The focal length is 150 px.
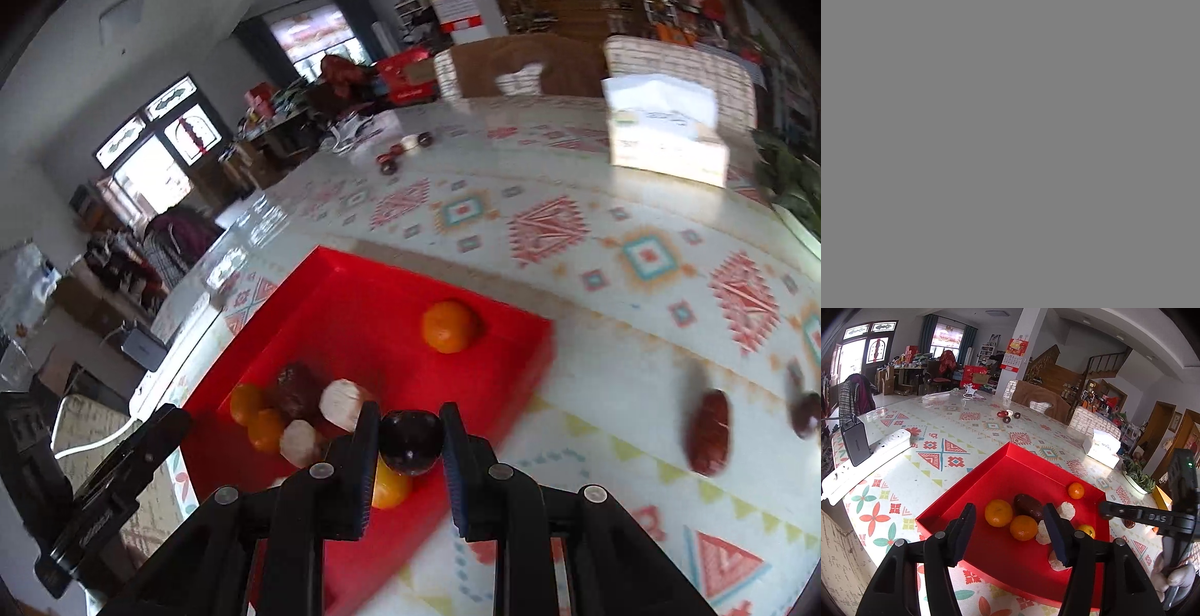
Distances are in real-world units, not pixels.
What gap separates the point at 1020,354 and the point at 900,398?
271.4 cm

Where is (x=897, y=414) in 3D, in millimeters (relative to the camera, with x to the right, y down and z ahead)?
(-360, -172, 341)

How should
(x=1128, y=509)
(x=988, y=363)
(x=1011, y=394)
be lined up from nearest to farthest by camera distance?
(x=1128, y=509)
(x=1011, y=394)
(x=988, y=363)

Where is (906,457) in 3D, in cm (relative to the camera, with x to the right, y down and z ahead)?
(-19.6, -1.9, 22.5)

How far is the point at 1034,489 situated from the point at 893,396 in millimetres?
3968

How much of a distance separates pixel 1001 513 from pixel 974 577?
8.4cm

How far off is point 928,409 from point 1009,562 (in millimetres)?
497

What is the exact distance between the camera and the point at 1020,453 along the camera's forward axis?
29.7cm

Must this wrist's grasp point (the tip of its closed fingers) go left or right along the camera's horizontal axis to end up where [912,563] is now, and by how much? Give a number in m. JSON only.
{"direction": "left", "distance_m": 0.049}

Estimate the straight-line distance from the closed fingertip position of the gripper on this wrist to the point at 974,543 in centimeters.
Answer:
7.1

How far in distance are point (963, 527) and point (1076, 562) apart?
2.45 inches

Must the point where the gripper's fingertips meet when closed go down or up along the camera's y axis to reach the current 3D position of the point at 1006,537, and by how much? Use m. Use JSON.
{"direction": "down", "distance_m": 0.053}

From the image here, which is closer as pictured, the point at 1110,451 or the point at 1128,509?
the point at 1128,509

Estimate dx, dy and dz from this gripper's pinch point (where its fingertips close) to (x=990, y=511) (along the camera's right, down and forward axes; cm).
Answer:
(-2.3, 1.7, 3.5)

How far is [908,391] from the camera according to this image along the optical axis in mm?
2602

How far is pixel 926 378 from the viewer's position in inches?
94.62

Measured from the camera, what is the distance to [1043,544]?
0.562 feet

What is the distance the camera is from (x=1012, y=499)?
8.78 inches

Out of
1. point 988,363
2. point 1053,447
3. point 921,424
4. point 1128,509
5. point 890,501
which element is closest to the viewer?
point 1128,509

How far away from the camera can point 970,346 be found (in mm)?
4950

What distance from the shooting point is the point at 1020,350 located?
6.325ft

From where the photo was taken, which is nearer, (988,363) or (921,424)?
(921,424)

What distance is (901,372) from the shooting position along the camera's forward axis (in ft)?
8.014

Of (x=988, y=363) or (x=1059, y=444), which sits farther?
(x=988, y=363)

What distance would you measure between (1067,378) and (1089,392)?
148.7 cm

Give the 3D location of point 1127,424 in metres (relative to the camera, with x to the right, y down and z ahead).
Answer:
(3.177, -1.164, 2.884)

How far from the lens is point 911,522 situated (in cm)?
14.4
